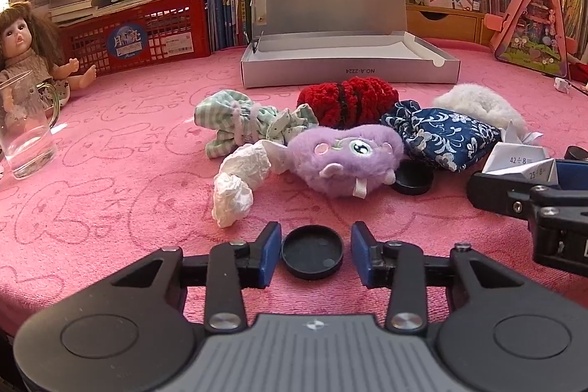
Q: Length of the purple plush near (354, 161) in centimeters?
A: 7.3 centimetres
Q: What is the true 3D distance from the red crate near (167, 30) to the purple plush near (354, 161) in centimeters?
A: 56.0 centimetres
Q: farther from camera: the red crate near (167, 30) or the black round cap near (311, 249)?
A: the red crate
